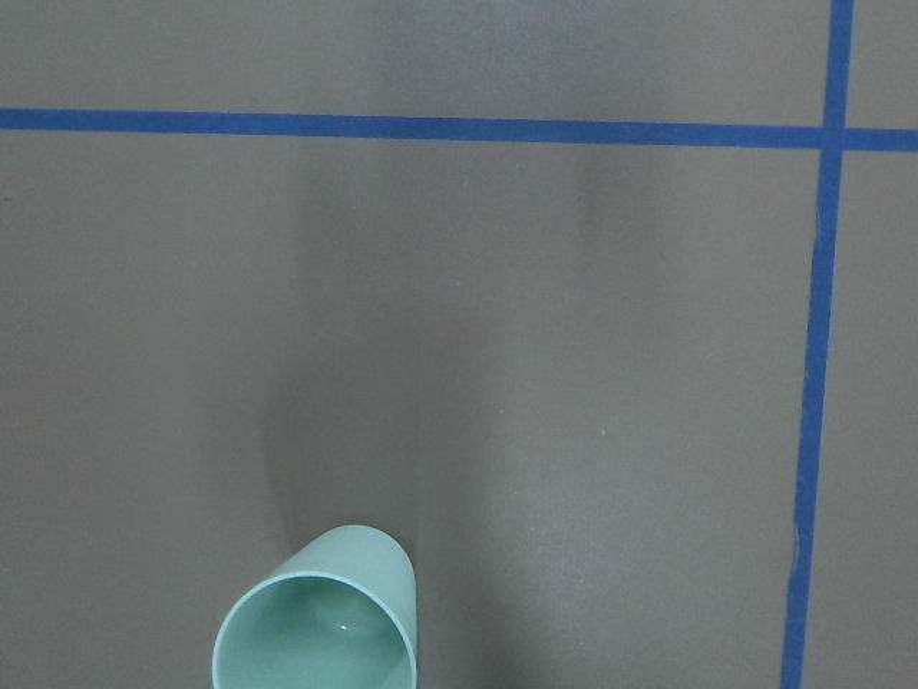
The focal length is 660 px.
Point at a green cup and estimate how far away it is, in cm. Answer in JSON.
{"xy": [330, 623], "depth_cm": 31.4}
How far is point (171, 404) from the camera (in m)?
0.328
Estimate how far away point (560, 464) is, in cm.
31.8
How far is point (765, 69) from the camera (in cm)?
30.1
